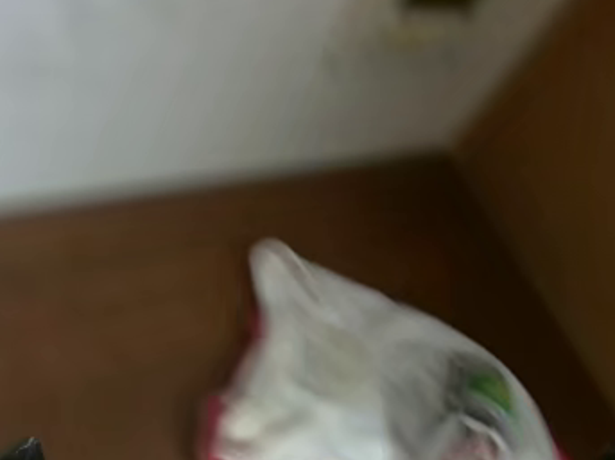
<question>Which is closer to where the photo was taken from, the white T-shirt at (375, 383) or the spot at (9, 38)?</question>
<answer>The spot at (9, 38) is closest.</answer>
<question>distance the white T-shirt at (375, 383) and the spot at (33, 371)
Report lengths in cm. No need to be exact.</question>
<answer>Estimated: 23 cm.</answer>
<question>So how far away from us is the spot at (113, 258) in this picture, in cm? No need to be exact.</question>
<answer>Maybe 44 cm.</answer>
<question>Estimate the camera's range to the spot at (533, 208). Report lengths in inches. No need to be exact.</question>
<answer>Roughly 23 in.</answer>
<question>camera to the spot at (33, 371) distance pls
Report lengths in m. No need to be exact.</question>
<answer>Close to 0.38 m.</answer>
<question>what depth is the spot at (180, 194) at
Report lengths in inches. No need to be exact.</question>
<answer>I'd say 20 in.</answer>
